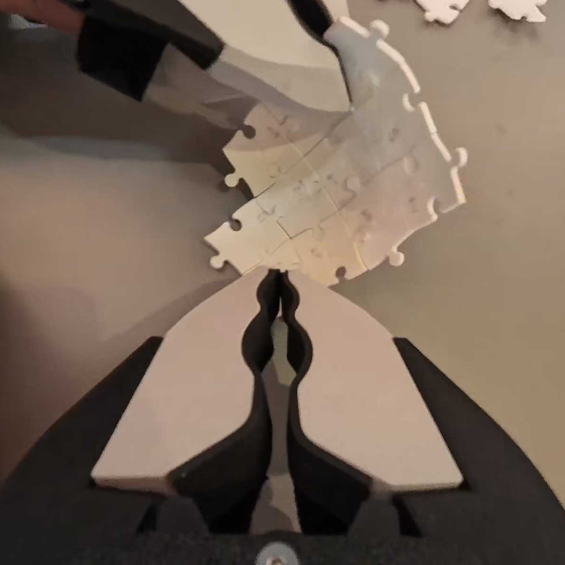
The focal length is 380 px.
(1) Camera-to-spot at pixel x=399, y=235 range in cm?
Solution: 14.9 centimetres
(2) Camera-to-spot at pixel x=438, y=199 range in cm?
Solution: 13.3 centimetres
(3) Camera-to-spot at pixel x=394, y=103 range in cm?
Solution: 13.6 centimetres
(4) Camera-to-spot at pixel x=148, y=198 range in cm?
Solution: 17.7 centimetres
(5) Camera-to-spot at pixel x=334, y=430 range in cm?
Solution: 7.0 centimetres
